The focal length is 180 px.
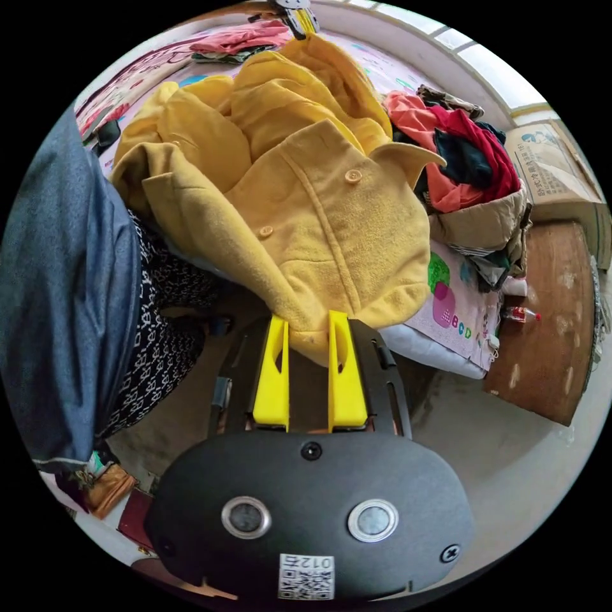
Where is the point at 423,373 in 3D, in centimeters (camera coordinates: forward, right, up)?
(156.6, 121.8, -64.5)

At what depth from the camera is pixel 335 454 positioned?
0.043 m

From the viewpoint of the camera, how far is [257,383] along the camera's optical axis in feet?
0.229

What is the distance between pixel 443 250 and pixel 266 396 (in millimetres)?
667

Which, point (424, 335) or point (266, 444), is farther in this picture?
point (424, 335)

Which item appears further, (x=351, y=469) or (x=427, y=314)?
(x=427, y=314)

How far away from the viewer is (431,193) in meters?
0.372

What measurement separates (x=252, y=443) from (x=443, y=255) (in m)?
0.676

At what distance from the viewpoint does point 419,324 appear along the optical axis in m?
0.453

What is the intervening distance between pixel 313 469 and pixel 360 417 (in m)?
0.027

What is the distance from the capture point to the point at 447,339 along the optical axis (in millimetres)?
505

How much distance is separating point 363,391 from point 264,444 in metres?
0.044

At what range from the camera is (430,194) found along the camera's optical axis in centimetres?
37.6

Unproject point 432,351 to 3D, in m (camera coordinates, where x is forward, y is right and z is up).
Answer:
(0.497, 0.416, -0.133)

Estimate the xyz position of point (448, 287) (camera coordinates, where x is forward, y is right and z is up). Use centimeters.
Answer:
(49.0, 48.0, 8.0)

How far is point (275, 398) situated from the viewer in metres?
0.065

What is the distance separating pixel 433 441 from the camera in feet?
4.064

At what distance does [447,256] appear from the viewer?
1.579 feet

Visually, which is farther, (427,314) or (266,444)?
(427,314)

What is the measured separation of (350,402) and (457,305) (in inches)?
27.37

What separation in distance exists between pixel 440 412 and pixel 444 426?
0.165 metres
